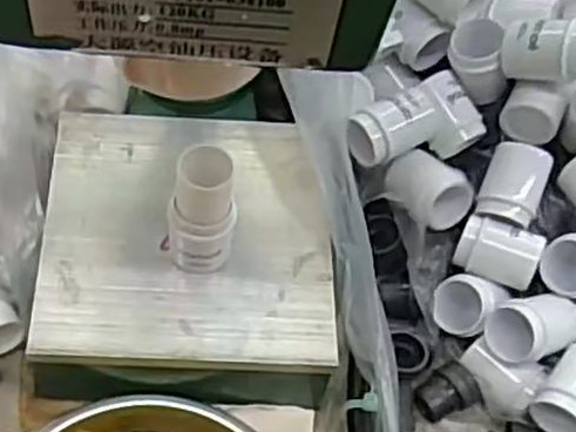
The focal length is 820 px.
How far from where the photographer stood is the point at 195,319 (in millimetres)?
323

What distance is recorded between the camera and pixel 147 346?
31.4cm

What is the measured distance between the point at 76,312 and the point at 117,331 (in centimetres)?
1.9

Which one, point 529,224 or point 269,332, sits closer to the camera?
point 269,332

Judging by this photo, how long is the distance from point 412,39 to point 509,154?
7.0 cm

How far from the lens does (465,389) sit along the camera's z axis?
356 mm

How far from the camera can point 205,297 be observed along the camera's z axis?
330 millimetres

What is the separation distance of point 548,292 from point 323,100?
0.417 ft

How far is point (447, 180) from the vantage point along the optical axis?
378mm

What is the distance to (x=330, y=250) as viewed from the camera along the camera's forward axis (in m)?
0.35

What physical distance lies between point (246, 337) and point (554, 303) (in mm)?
136

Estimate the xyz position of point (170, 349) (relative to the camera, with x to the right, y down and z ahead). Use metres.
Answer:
(-0.046, 0.052, 0.315)

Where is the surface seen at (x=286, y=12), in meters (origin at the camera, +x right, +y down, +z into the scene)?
(-0.001, -0.044, 0.185)

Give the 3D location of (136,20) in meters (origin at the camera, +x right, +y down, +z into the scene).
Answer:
(-0.034, -0.044, 0.186)

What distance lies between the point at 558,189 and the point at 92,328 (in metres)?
0.22

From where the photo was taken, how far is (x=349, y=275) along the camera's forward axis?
0.35m

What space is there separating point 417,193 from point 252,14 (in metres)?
0.20

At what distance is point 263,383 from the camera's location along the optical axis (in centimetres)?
35.0

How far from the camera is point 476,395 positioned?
0.36m

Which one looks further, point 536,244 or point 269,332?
point 536,244
